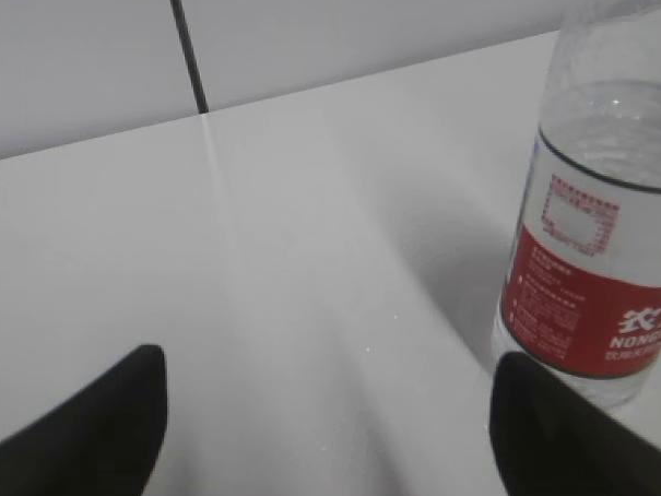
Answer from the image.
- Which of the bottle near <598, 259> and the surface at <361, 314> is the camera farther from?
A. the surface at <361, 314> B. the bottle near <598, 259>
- A. the surface at <361, 314>
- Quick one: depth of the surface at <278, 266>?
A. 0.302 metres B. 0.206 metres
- A. 0.302 metres
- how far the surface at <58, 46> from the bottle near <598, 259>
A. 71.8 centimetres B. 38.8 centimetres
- B. 38.8 centimetres
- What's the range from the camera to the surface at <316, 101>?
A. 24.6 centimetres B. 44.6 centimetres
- B. 44.6 centimetres
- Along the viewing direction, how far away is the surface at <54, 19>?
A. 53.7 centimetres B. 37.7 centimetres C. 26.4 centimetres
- B. 37.7 centimetres
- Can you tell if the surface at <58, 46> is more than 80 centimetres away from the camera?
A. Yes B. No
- B. No
